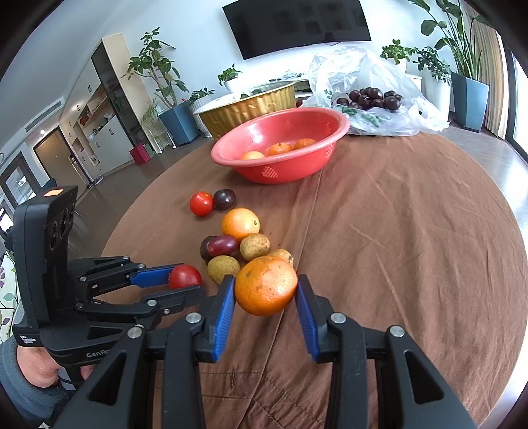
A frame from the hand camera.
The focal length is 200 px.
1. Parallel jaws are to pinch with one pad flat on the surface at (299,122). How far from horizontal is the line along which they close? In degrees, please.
21
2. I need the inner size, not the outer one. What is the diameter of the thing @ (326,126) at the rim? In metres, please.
0.183
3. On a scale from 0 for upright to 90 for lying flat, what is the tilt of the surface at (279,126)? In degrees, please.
22
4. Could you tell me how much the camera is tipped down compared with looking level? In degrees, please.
40
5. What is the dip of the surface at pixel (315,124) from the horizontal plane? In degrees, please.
70
